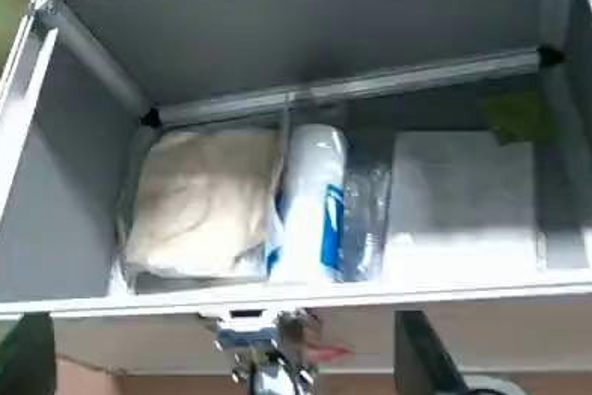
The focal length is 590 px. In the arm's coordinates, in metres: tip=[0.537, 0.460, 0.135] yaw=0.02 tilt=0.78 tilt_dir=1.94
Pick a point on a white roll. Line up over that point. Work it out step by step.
White roll: at (305, 251)
Spot straight below the gripper: (240, 326)
Error right in the picture ≈ -0.004 m
Error up in the picture ≈ 0.056 m
Picture right, in the arm's axes = (cos(yaw), sin(yaw)) = (cos(0.02), sin(0.02)) = (1.000, 0.020)
Picture up, in the arm's axes = (-sin(yaw), cos(yaw)) = (-0.020, 1.000)
Move = error right × picture right + error up × picture up = -0.004 × (1.000, 0.020) + 0.056 × (-0.020, 1.000) = (-0.005, 0.056) m
Target = tip + move = (0.537, 0.460) + (-0.005, 0.056) = (0.532, 0.516) m
Distance to move = √((-0.005)² + 0.056²) = 0.056 m
Lined up already (within 0.02 m)? 0.056 ≥ 0.02, so no
